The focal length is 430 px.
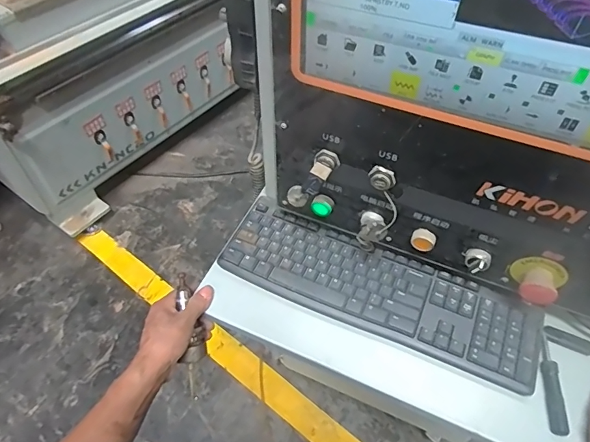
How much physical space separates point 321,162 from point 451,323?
27.1 cm

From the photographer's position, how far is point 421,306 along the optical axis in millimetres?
580

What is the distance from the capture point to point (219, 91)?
2.32 meters

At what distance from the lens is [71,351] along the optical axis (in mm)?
1660

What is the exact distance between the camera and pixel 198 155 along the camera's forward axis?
242.0 cm

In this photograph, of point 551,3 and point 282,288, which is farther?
point 282,288

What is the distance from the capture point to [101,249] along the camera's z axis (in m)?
1.96

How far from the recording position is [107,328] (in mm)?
1708

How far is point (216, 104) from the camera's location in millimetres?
2365

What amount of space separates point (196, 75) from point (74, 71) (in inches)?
23.78

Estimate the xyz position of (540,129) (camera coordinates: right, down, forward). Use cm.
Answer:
(23.1, -8.6, 40.7)

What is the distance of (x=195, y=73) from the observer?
2.08 metres

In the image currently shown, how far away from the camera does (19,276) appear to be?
1.89 metres

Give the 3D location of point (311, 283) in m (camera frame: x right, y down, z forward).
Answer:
(0.023, 0.087, 0.605)

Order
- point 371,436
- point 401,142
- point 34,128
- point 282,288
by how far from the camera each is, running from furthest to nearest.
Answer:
1. point 34,128
2. point 371,436
3. point 282,288
4. point 401,142

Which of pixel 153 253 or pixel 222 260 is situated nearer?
pixel 222 260

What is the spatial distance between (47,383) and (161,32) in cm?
145.2

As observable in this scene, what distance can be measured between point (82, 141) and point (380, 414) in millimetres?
1567

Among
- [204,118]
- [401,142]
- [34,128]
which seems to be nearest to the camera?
[401,142]

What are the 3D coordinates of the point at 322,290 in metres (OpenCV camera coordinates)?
(0.038, 0.096, 0.597)

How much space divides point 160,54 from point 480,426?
1851 millimetres

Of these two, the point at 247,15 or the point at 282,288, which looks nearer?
the point at 247,15

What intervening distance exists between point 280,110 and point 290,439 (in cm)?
127.7
